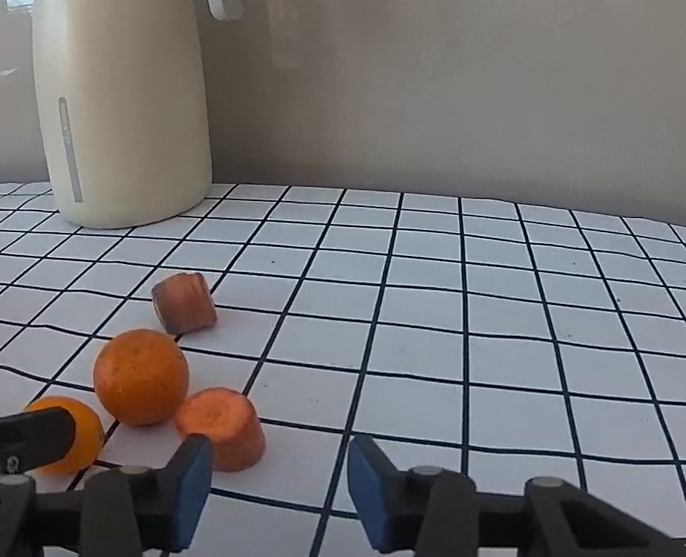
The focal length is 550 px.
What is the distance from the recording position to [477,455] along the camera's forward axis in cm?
20.3

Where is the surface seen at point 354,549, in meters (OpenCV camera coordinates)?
(0.005, 0.087, 0.165)

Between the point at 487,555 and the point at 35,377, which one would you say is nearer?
the point at 487,555

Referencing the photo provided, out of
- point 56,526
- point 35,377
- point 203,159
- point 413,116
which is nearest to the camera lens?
point 56,526

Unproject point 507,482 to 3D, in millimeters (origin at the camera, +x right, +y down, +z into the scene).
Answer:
(63, 74, 190)

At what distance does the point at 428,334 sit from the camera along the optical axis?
0.277 metres

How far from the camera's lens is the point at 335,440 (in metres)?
0.211

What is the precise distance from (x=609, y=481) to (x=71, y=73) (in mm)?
394

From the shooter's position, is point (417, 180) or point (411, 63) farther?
point (417, 180)

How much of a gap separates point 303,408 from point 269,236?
17.5 centimetres

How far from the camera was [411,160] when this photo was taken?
18.58 inches

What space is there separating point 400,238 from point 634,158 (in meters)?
0.238

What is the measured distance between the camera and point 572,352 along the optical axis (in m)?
0.262

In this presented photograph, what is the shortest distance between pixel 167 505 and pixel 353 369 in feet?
0.552

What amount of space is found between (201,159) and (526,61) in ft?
0.905

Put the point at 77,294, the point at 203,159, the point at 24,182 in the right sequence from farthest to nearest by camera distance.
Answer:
1. the point at 24,182
2. the point at 203,159
3. the point at 77,294

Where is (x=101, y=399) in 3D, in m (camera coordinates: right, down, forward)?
(-0.095, 0.047, 0.201)

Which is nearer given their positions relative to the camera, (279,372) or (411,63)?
(279,372)

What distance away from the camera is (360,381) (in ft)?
0.795

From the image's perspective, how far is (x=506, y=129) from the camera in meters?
0.444

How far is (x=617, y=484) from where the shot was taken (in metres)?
0.186

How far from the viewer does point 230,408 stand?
0.189m

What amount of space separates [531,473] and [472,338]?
90 mm
